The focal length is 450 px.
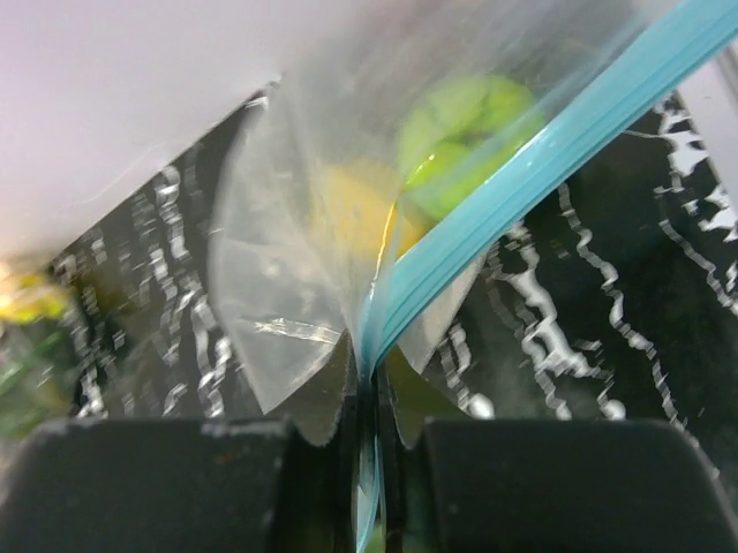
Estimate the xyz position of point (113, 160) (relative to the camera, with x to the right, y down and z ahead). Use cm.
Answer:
(-23.1, -10.7, 39.7)

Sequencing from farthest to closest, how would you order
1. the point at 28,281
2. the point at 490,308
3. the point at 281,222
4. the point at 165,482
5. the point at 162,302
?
the point at 28,281, the point at 162,302, the point at 281,222, the point at 490,308, the point at 165,482

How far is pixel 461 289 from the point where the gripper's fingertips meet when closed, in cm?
13.7

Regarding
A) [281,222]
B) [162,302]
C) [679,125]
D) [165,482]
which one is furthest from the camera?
[162,302]

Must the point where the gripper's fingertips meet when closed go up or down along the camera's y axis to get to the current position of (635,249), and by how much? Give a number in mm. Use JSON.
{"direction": "up", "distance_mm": 36}

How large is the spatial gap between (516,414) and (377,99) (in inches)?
8.58

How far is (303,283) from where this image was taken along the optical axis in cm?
33.3

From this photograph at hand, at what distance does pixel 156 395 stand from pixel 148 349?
0.045 meters

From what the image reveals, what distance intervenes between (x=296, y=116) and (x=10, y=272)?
377 mm

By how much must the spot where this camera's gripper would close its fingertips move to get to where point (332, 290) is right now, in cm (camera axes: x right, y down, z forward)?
(-2.7, -1.3, 16.9)

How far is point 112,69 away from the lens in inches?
11.94

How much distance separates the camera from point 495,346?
0.863 feet

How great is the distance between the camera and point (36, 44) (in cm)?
26.8

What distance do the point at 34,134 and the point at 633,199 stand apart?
41.1cm

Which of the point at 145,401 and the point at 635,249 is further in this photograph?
the point at 145,401

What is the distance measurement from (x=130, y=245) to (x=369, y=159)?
11.54 inches

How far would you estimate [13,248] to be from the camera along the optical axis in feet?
1.606

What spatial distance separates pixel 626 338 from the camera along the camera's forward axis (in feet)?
0.748

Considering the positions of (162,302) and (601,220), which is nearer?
(601,220)

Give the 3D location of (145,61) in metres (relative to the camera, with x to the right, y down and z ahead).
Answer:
(-0.156, -0.150, 0.305)

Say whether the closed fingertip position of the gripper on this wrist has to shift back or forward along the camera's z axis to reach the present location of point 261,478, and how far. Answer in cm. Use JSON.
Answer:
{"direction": "back", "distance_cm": 11.2}

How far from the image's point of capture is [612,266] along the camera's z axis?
231mm

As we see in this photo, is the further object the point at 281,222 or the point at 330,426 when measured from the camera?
the point at 281,222

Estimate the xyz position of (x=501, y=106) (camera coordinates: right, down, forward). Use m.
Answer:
(0.071, -0.097, 0.250)

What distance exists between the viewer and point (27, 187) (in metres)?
0.397

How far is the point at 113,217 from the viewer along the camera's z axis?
0.472m

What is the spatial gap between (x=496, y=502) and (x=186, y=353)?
1.382ft
